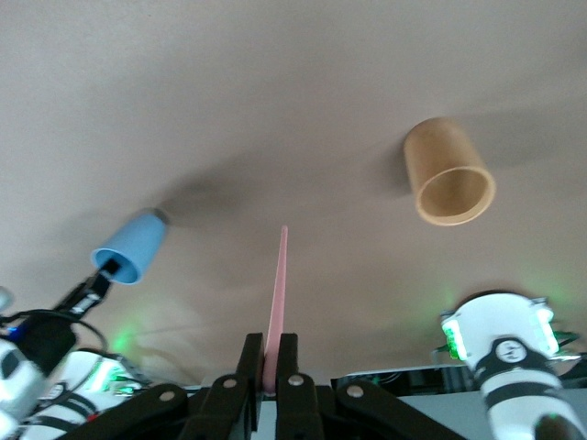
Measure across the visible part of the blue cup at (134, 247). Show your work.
Physical span ≈ 7.6 cm
Opposite edges: (119, 229), (149, 266)
Span in the image = √((149 - 119)² + (266 - 229)²) = 48 px
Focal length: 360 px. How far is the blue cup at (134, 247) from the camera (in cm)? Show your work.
Depth = focal length × physical span / span in the image = 360 × 7.6 / 48 = 57.0 cm
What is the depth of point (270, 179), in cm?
56.0
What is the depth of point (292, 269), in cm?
68.5
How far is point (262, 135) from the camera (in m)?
0.51
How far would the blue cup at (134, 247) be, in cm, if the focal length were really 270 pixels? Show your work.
Depth = focal length × physical span / span in the image = 270 × 7.6 / 48 = 42.8 cm
